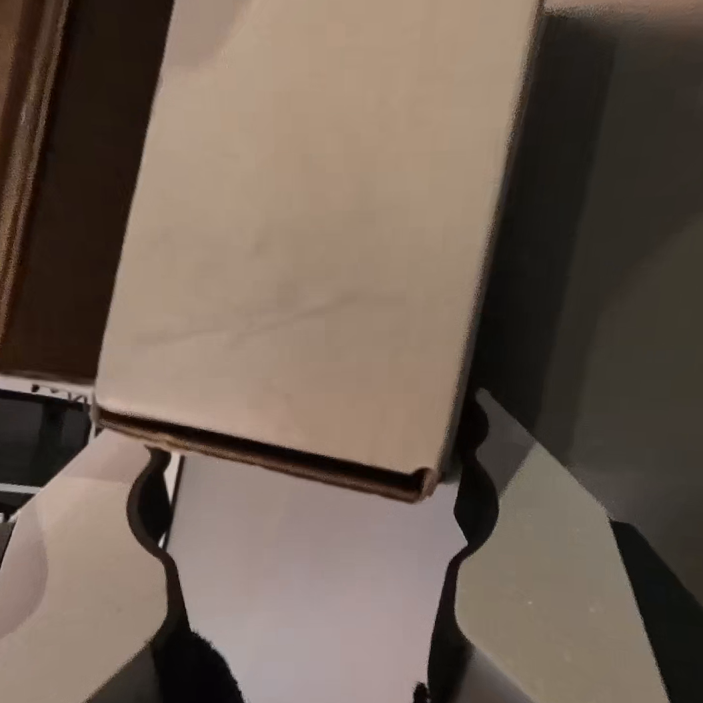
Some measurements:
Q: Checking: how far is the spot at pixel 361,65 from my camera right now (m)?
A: 0.08 meters
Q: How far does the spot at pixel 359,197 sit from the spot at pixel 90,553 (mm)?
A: 66 millimeters
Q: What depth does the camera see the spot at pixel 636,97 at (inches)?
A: 6 inches
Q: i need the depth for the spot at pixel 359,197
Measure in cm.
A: 8 centimeters
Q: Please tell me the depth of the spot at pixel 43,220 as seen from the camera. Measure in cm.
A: 9 centimeters
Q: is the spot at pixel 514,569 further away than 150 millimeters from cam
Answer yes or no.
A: no
